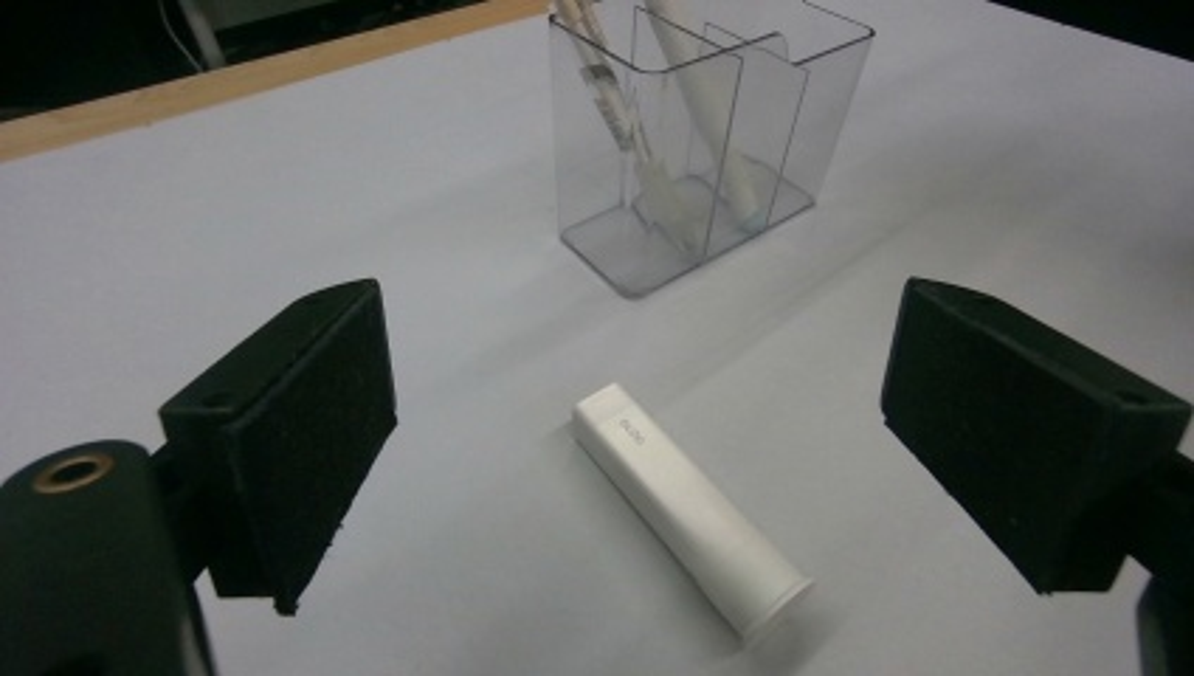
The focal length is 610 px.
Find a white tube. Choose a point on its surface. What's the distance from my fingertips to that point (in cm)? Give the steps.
Where the fingertips would meet: at (651, 349), depth ~ 11.2 cm
White tube: at (744, 573), depth ~ 16.9 cm
Forward = object depth - fingertip depth = 16.9 - 11.2 = 5.7 cm
Right of the fingertips ~ 3.1 cm
Down from the fingertips ~ 6.3 cm
Straight-line distance = sqrt(forward**2 + right**2 + down**2) = sqrt(5.7**2 + 3.1**2 + 6.3**2) = 9.0 cm
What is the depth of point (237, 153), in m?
0.346
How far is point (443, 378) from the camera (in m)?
0.241
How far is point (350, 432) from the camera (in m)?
0.082
